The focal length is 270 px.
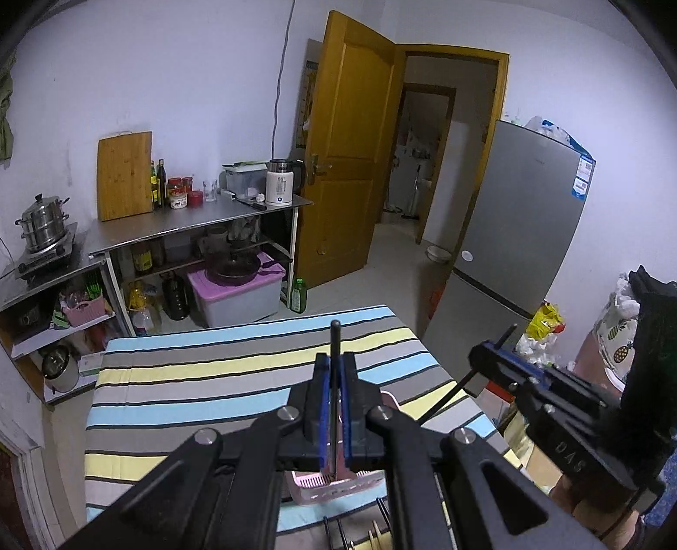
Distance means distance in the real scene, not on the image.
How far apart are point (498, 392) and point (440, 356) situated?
1.560 ft

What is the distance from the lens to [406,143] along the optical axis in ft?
11.526

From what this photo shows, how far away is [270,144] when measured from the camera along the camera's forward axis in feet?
5.211

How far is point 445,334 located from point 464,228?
679 millimetres

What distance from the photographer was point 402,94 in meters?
2.814

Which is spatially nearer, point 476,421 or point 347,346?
point 476,421

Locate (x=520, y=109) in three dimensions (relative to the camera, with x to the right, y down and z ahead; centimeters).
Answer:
(107.3, -100.1, 106.6)

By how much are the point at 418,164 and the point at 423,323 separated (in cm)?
298.6

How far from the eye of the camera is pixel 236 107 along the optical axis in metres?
1.283

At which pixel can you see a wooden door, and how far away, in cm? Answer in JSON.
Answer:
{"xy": [345, 157], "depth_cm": 164.5}

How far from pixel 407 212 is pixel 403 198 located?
228 mm

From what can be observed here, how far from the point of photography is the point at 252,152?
1518 millimetres

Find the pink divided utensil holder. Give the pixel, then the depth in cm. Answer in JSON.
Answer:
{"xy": [336, 486], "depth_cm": 24.6}

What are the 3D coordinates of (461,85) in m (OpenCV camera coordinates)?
(1.369, -2.129, 2.175)

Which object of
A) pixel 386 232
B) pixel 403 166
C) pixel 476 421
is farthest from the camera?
pixel 403 166

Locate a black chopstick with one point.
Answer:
[335, 340]

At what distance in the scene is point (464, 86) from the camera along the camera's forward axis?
2156 mm

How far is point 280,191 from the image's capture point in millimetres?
1303

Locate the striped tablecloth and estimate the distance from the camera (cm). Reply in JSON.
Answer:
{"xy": [207, 384], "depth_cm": 42.3}

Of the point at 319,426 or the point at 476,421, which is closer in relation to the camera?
the point at 319,426

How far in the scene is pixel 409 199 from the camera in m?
3.990

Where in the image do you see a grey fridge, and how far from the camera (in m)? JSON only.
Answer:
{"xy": [523, 235], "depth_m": 0.945}
